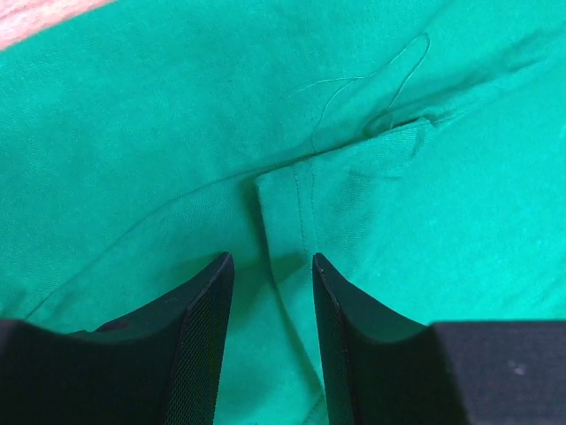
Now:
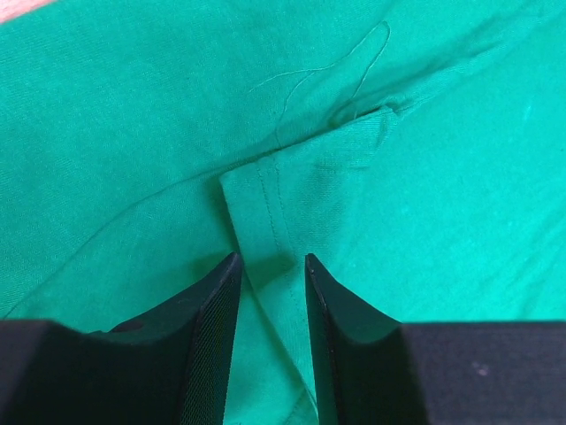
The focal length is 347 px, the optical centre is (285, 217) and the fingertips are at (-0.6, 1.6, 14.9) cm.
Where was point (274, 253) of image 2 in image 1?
[302, 258]
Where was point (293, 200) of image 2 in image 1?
[324, 206]
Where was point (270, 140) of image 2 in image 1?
[305, 145]
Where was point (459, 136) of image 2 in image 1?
[492, 151]
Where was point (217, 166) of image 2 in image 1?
[252, 167]
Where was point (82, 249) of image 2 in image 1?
[119, 241]
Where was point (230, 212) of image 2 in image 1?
[263, 214]
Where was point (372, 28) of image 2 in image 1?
[413, 39]
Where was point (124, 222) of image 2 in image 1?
[159, 218]
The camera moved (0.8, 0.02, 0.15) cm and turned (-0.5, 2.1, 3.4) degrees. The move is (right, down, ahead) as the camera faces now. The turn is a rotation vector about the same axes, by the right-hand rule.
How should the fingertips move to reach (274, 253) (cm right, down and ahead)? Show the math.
Same point in image 1: (302, 258)
Lens distortion: small
Without the rotation = (302, 258) rotated by (0.5, -2.1, -3.4) degrees = (292, 254)
Shift in x = 292 − 274 = 18 px
Pixels from centre = 292 − 285 = 7 px
Depth = (focal length × move right − pixels from centre × move ahead) / shift = (347 × 0.8 − 7 × 0.15) / 18 = (277.6 − 1.05) / 18 = 276.55 / 18 = 15.4 cm
Right of the camera = (x − centre x) × depth / focal length = (274 − 285) × 15.4 / 347 = -0.5 cm
Down from the camera = (y − centre y) × depth / focal length = (253 − 217) × 15.4 / 347 = 1.6 cm
Offset = (right, down, depth) − fingertips = (-0.5, 1.6, 15.4) − (-0.6, 1.6, 14.9) = (0.1, 0.0, 0.5) cm
Would closing now pinch that exact spot? yes
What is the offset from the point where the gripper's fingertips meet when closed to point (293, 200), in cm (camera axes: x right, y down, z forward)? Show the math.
Same point in image 1: (324, 206)
Lens distortion: small
Without the rotation = (324, 206) rotated by (0.5, -2.1, -3.4) degrees = (310, 201)
Shift in x = 310 − 293 = 17 px
Pixels from centre = 310 − 285 = 25 px
Depth = (focal length × move right − pixels from centre × move ahead) / shift = (347 × 0.8 − 25 × 0.15) / 17 = (277.6 − 3.75) / 17 = 273.85 / 17 = 16.1 cm
Right of the camera = (x − centre x) × depth / focal length = (293 − 285) × 16.1 / 347 = 0.4 cm
Down from the camera = (y − centre y) × depth / focal length = (200 − 217) × 16.1 / 347 = -0.8 cm
Offset = (right, down, depth) − fingertips = (0.4, -0.8, 16.1) − (-0.6, 1.6, 14.9) = (1.0, -2.4, 1.2) cm
Would closing now pinch that exact spot? no
